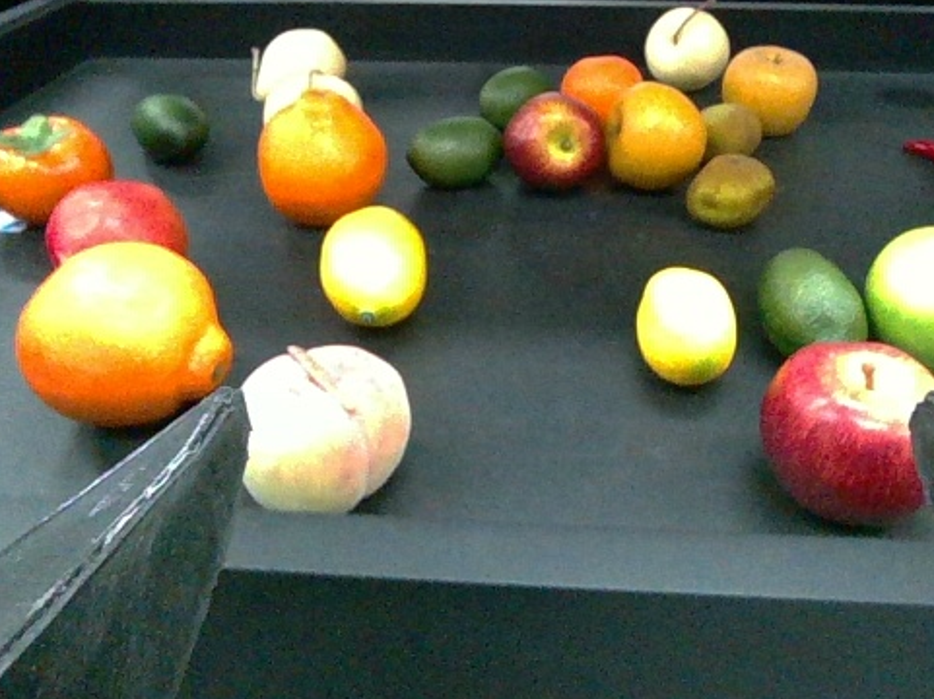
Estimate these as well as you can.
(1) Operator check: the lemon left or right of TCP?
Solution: right
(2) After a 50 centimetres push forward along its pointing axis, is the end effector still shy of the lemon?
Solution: no
